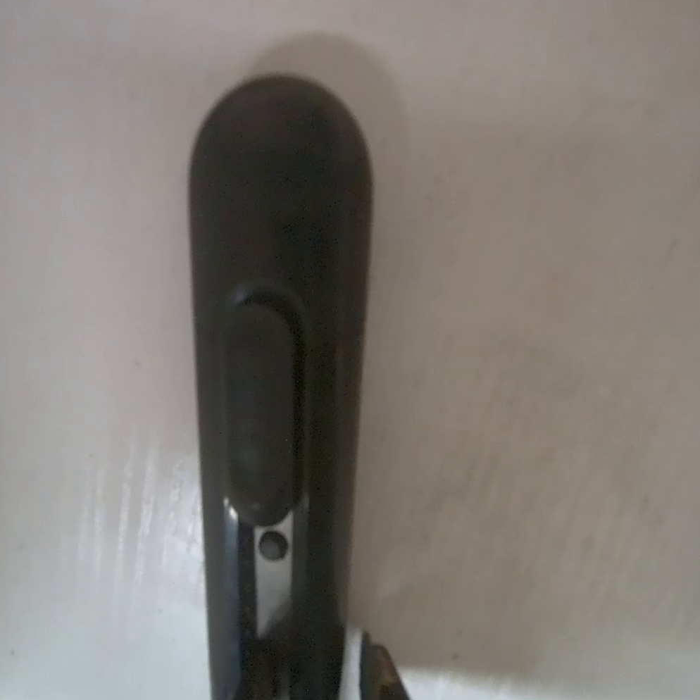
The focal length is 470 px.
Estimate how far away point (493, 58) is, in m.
0.068
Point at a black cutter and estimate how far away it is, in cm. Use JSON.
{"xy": [282, 185], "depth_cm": 6.6}
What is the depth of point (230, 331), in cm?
7.0
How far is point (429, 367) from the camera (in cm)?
8.1
